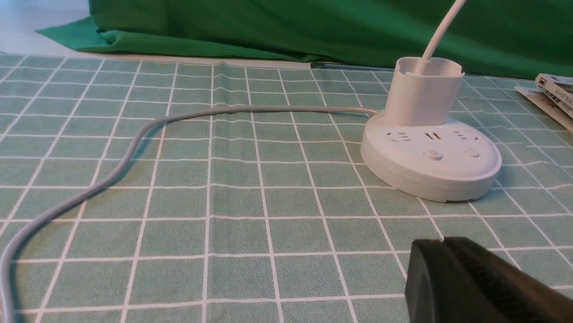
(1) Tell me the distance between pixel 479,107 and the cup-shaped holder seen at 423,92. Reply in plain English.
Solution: It comes to 18.3 cm.
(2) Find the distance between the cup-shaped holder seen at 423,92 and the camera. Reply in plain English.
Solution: Close to 39.1 cm.
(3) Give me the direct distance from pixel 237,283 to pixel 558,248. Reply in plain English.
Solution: Somewhere around 26.4 cm.
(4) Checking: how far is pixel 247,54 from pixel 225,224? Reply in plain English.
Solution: Somewhere around 34.4 cm.
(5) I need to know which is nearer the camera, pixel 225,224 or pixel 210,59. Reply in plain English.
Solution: Pixel 225,224 is nearer the lens.
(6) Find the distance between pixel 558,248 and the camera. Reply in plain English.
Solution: Maybe 33.4 cm.
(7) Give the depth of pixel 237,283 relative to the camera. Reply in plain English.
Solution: Roughly 27.6 cm from the viewpoint.
